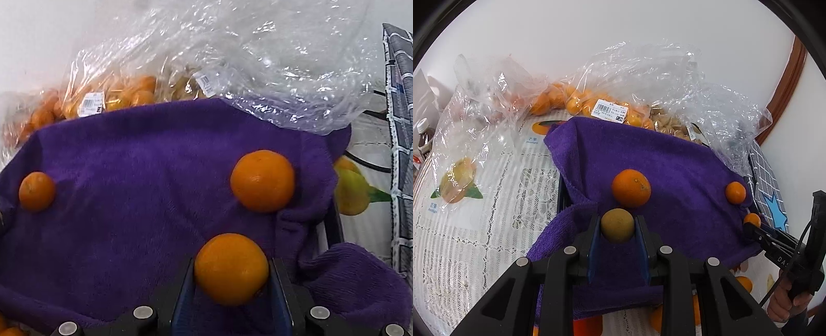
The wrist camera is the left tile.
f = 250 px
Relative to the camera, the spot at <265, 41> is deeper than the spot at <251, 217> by 68 millimetres.
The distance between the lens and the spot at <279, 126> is 195 millimetres.
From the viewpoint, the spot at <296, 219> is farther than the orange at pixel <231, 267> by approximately 45 millimetres.
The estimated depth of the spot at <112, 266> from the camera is 158 millimetres.
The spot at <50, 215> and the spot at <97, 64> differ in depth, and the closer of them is the spot at <50, 215>.
